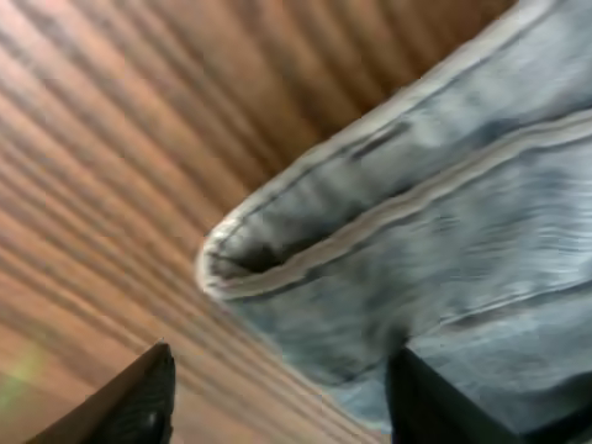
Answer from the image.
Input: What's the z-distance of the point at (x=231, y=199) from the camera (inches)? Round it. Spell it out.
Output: three inches
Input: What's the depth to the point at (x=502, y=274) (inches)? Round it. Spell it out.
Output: four inches
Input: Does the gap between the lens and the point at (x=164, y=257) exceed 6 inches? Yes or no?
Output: no
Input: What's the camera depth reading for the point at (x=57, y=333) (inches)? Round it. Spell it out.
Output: four inches
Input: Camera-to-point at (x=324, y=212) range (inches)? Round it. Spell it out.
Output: three inches
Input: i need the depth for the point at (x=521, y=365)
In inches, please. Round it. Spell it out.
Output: five inches
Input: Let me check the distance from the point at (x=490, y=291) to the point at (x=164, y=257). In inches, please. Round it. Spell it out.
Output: three inches
